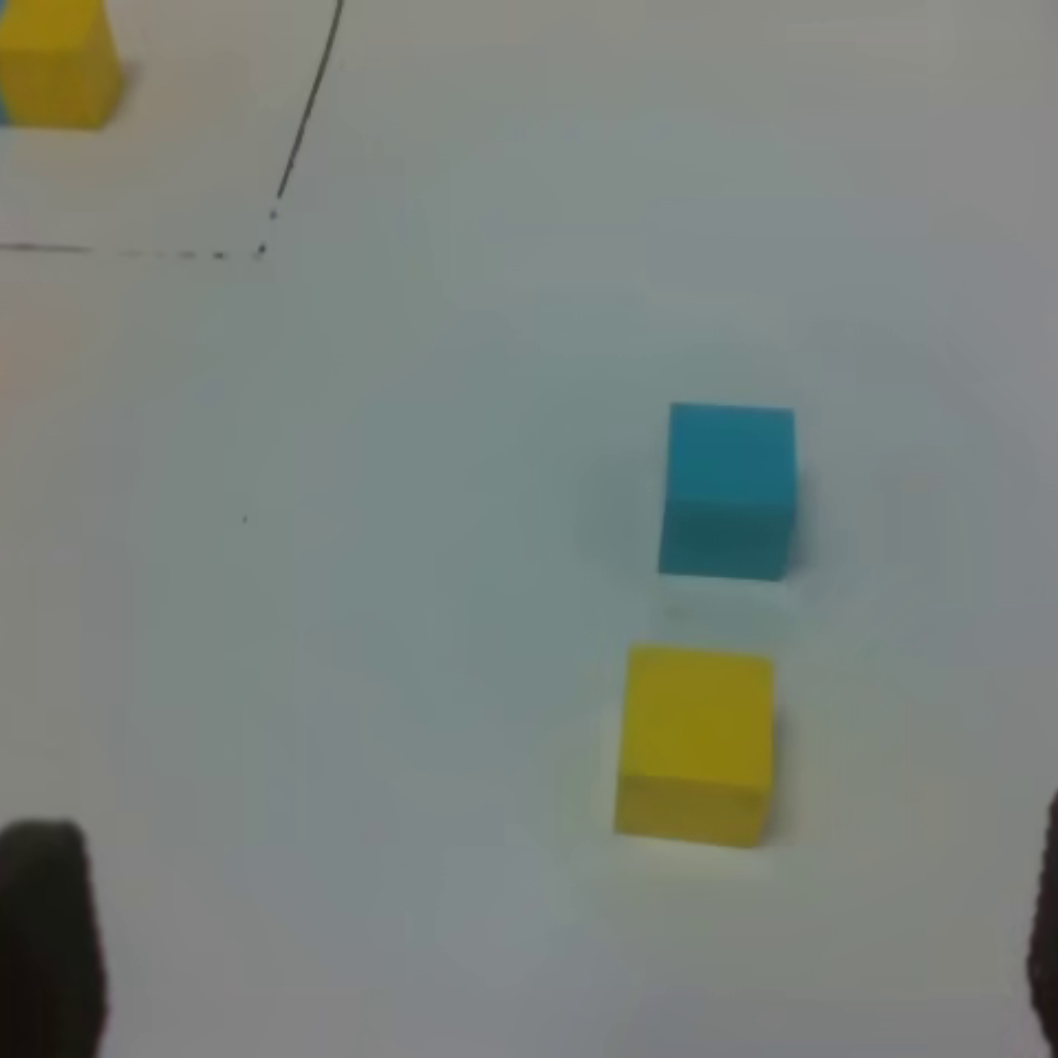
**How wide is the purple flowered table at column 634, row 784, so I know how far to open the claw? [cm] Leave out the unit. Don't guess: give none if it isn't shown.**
none

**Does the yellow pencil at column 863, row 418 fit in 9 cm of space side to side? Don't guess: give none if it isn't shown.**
none

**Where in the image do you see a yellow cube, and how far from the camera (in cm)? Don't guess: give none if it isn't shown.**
column 697, row 743, 35.3 cm

